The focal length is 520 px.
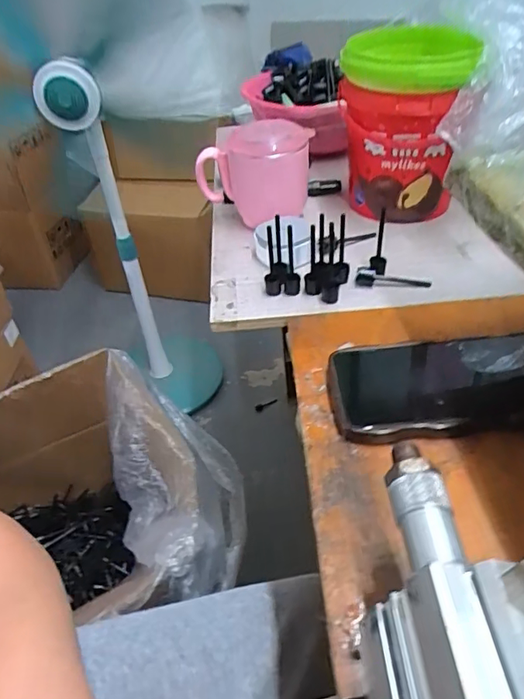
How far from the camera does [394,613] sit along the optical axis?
0.588 feet

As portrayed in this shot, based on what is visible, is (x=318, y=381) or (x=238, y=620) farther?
(x=238, y=620)

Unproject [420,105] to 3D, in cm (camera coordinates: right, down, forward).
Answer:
(13.6, -21.1, 44.7)

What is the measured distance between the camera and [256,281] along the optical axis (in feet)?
1.520

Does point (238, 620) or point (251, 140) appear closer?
point (238, 620)

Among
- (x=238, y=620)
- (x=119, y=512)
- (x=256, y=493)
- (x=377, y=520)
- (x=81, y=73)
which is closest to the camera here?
(x=377, y=520)

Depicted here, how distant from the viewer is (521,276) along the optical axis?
1.489ft

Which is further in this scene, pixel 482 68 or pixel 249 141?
pixel 249 141

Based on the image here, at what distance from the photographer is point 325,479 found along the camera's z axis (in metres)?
0.306

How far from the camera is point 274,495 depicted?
1281 millimetres

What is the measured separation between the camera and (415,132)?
462 mm

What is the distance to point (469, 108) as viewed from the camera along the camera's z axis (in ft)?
1.390

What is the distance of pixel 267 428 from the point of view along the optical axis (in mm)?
1307

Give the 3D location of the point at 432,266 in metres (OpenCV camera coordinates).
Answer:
(0.156, -0.075, 0.473)

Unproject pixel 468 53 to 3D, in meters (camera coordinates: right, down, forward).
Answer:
(0.172, -0.247, 0.432)

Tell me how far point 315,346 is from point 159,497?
402mm

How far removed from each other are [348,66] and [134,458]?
1.811 feet

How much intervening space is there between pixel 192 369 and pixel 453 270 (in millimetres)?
998

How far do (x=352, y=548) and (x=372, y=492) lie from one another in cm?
3.7

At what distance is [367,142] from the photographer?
483mm

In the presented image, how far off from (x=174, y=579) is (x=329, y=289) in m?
0.357

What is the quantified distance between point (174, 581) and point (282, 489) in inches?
29.07

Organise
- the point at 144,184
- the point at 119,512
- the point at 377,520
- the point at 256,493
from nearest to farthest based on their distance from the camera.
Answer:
1. the point at 377,520
2. the point at 119,512
3. the point at 256,493
4. the point at 144,184
